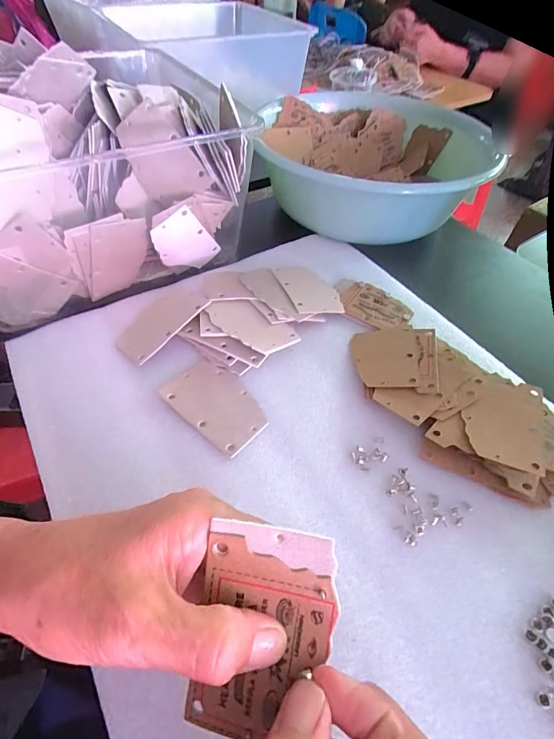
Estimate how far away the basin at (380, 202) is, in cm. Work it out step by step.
Edges: (254, 144), (507, 165)
Physical size ≈ 32.8 cm
Size in pixels = √((507 − 254)² + (165 − 144)²) = 254 px
Focal length ≈ 380 px
Distance = focal length × physical size / size in pixels = 380 × 32.8 / 254 = 49.1 cm
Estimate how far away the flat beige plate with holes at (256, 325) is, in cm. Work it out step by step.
Edges: (210, 303), (288, 347)
Physical size ≈ 8.0 cm
Size in pixels = √((288 − 210)² + (347 − 303)²) = 90 px
Distance = focal length × physical size / size in pixels = 380 × 8.0 / 90 = 33.8 cm
